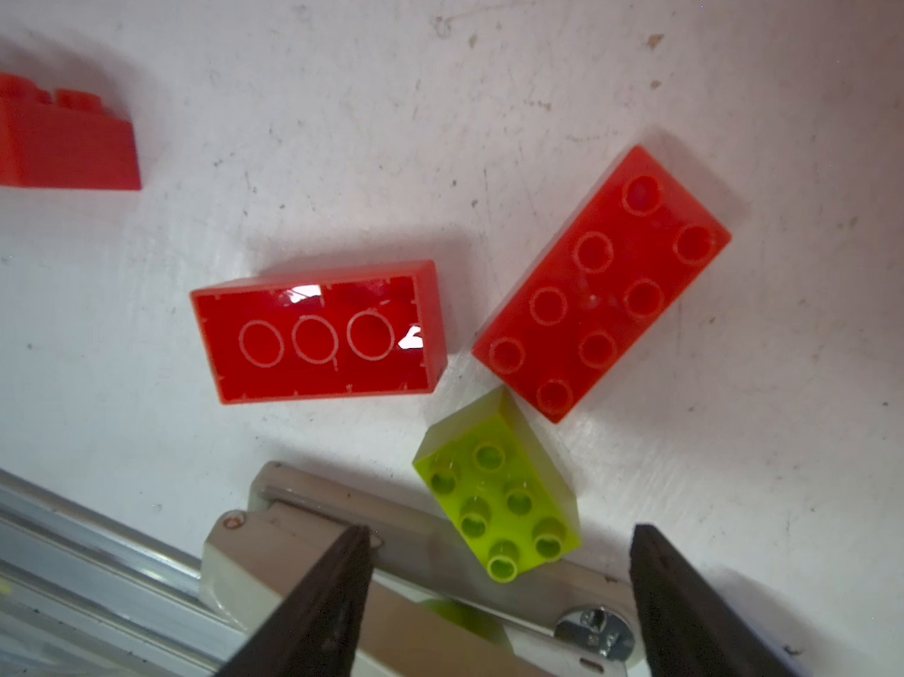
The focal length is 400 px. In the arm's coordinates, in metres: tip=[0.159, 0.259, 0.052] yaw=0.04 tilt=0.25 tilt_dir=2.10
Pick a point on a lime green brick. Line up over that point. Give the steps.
Lime green brick: pixel (498, 488)
Spot straight below the gripper: (502, 484)
Error right in the picture ≈ -0.001 m
Error up in the picture ≈ -0.002 m
Picture right, in the arm's axes = (cos(yaw), sin(yaw)) = (cos(0.04), sin(0.04)) = (0.999, 0.040)
Picture up, in the arm's axes = (-sin(yaw), cos(yaw)) = (-0.040, 0.999)
Move = error right * picture right + error up * picture up = -0.001 * (0.999, 0.040) + (-0.002) * (-0.040, 0.999) = (-0.001, -0.002) m
Goal = tip + move = (0.159, 0.259) + (-0.001, -0.002) = (0.158, 0.257) m
Length of the move = sqrt((-0.001)^2 + (-0.002)^2) = 0.002 m
Lined up already (within 0.02 m)? 0.002 < 0.02, so yes
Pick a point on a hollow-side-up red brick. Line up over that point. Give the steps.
Hollow-side-up red brick: pixel (317, 334)
Spot straight below the gripper: (502, 484)
Error right in the picture ≈ -0.049 m
Error up in the picture ≈ 0.042 m
Picture right, in the arm's axes = (cos(yaw), sin(yaw)) = (cos(0.04), sin(0.04)) = (0.999, 0.040)
Picture up, in the arm's axes = (-sin(yaw), cos(yaw)) = (-0.040, 0.999)
Move = error right * picture right + error up * picture up = -0.049 * (0.999, 0.040) + 0.042 * (-0.040, 0.999) = (-0.051, 0.040) m
Goal = tip + move = (0.159, 0.259) + (-0.051, 0.040) = (0.108, 0.299) m
Length of the move = sqrt((-0.051)^2 + 0.040^2) = 0.065 m
Lined up already (within 0.02 m)? 0.065 >= 0.02, so no
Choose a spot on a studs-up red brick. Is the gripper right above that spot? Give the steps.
Studs-up red brick: pixel (601, 287)
Spot straight below the gripper: (502, 484)
Error right in the picture ≈ 0.025 m
Error up in the picture ≈ 0.054 m
Picture right, in the arm's axes = (cos(yaw), sin(yaw)) = (cos(0.04), sin(0.04)) = (0.999, 0.040)
Picture up, in the arm's axes = (-sin(yaw), cos(yaw)) = (-0.040, 0.999)
Move = error right * picture right + error up * picture up = 0.025 * (0.999, 0.040) + 0.054 * (-0.040, 0.999) = (0.023, 0.055) m
Goal = tip + move = (0.159, 0.259) + (0.023, 0.055) = (0.182, 0.314) m
Length of the move = sqrt(0.023^2 + 0.055^2) = 0.060 m
Lined up (within 0.02 m)? 0.060 >= 0.02, so no
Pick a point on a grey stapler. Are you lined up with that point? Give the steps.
Grey stapler: pixel (270, 557)
Spot straight below the gripper: (502, 484)
Error right in the picture ≈ -0.069 m
Error up in the picture ≈ -0.023 m
Picture right, in the arm's axes = (cos(yaw), sin(yaw)) = (cos(0.04), sin(0.04)) = (0.999, 0.040)
Picture up, in the arm's axes = (-sin(yaw), cos(yaw)) = (-0.040, 0.999)
Move = error right * picture right + error up * picture up = -0.069 * (0.999, 0.040) + (-0.023) * (-0.040, 0.999) = (-0.068, -0.026) m
Goal = tip + move = (0.159, 0.259) + (-0.068, -0.026) = (0.091, 0.233) m
Length of the move = sqrt((-0.068)^2 + (-0.026)^2) = 0.073 m
Lined up (within 0.02 m)? 0.073 >= 0.02, so no
